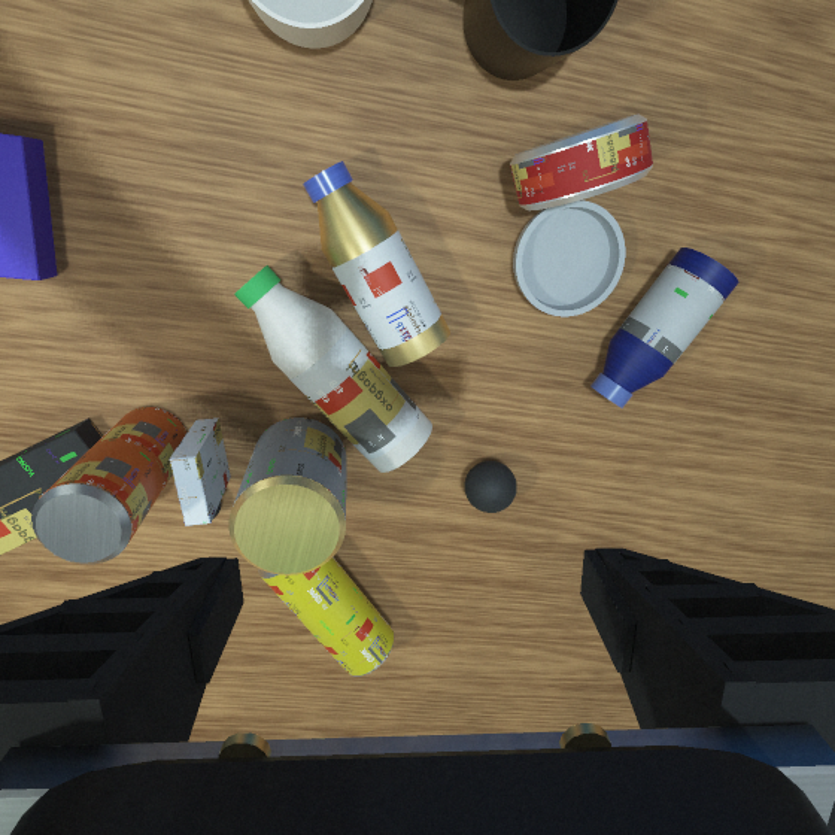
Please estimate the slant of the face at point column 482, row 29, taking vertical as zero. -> 1°
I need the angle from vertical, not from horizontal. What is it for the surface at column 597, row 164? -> 82°
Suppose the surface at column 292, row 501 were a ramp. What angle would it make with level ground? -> 0°
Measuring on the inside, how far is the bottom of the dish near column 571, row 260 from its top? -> 1.3 cm
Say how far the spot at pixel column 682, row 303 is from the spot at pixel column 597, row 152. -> 13.6 cm
